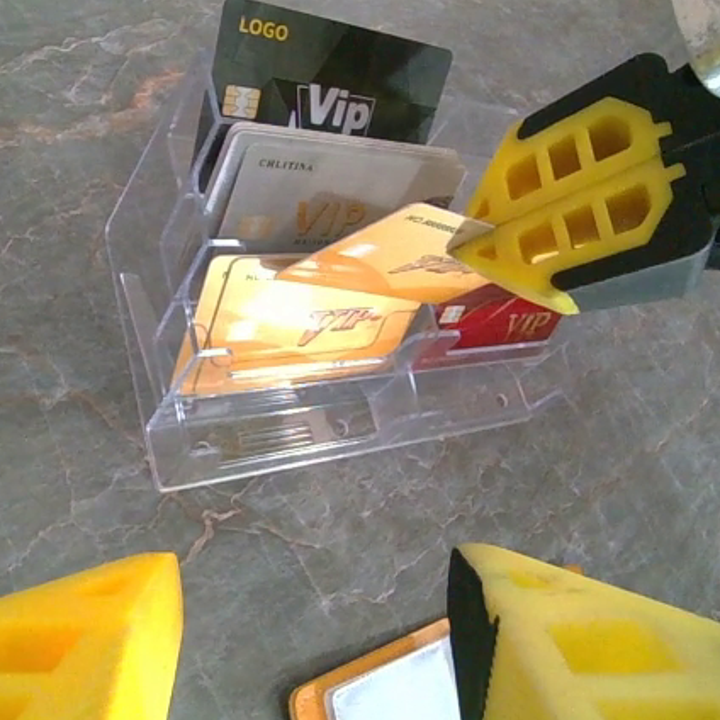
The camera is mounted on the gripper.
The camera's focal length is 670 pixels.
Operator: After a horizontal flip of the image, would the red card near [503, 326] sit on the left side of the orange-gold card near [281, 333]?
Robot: yes
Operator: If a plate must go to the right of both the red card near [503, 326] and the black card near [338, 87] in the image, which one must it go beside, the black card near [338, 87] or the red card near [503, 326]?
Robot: the red card
